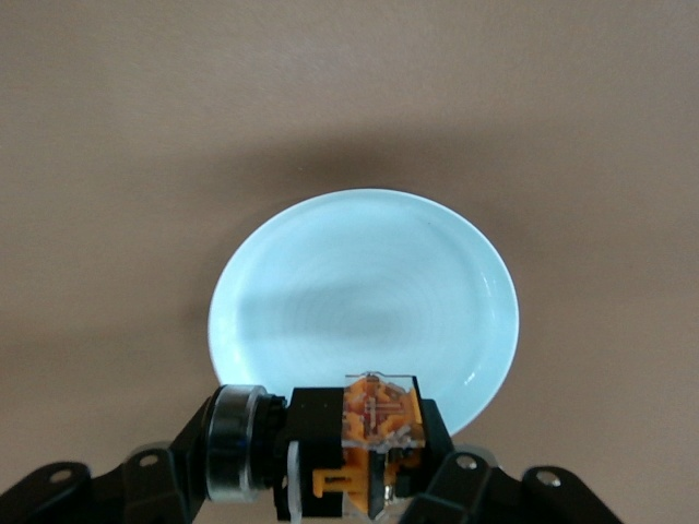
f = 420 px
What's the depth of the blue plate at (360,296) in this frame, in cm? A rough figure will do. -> 27
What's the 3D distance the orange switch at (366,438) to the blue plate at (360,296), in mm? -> 152
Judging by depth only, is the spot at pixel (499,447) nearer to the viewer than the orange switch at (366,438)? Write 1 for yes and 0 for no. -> 0
